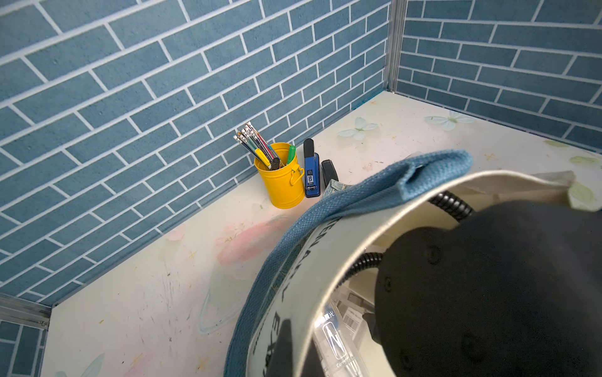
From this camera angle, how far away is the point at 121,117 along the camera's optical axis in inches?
16.41

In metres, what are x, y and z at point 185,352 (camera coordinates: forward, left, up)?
(0.370, 0.192, -0.247)

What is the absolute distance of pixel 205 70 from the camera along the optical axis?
45.1 centimetres

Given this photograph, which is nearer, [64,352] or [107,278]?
[64,352]

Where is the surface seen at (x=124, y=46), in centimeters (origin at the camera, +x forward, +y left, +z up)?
(36.8, 29.8, 25.6)

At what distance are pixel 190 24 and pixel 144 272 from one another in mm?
505

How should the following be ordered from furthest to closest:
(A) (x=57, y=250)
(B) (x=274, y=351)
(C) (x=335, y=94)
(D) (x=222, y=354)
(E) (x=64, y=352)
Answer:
(C) (x=335, y=94)
(A) (x=57, y=250)
(E) (x=64, y=352)
(D) (x=222, y=354)
(B) (x=274, y=351)

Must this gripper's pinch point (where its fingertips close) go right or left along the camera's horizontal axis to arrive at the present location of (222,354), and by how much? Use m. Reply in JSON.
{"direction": "left", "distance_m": 0.121}

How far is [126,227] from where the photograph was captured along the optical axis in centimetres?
52.9

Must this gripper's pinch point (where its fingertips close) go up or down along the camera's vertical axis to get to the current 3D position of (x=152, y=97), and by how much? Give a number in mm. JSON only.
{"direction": "up", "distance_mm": 250}

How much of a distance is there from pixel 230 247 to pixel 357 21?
67.1 cm

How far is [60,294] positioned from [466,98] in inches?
47.03

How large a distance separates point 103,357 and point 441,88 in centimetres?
104.8

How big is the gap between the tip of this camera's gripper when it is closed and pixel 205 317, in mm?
381

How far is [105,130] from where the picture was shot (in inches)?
16.27

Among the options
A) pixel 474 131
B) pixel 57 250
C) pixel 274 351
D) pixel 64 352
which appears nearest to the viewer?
pixel 274 351

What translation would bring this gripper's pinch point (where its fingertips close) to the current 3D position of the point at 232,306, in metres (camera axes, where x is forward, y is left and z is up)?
(0.305, 0.118, -0.135)

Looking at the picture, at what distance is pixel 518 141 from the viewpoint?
1.620ft

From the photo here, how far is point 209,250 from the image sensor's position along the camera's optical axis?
1.623 feet

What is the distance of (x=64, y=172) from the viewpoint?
41.0 cm

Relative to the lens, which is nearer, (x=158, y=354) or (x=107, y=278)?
(x=158, y=354)

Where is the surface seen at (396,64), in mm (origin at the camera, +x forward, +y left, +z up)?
(712, -348, 436)

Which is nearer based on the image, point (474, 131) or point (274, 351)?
point (274, 351)

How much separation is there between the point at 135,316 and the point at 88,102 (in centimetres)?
39.5

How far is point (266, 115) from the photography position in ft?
1.91

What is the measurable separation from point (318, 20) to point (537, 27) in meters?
0.47

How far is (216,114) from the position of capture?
50.8 cm
